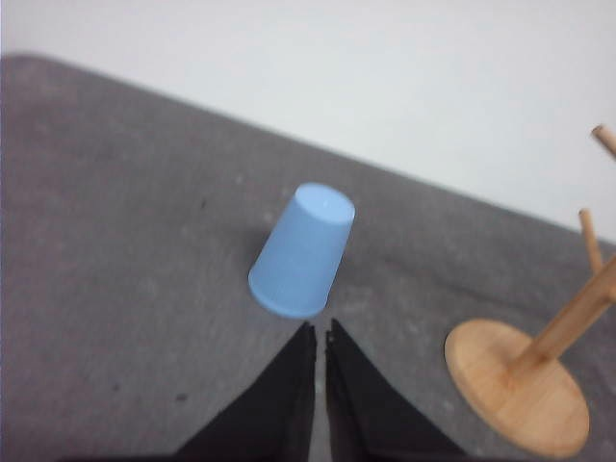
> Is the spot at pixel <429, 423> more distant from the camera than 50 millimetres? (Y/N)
Y
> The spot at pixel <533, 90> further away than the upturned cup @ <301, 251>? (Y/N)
Y
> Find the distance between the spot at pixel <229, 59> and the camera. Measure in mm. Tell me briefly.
Approximately 685 millimetres.
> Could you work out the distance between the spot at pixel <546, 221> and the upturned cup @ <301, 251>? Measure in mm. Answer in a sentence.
It's about 649 millimetres.
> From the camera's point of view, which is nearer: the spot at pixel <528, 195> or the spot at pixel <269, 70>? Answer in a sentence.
The spot at pixel <269, 70> is nearer.
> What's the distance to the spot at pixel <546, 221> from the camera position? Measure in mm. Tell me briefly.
Approximately 848 millimetres.
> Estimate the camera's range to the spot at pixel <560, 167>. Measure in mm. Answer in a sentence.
That's 793 millimetres.
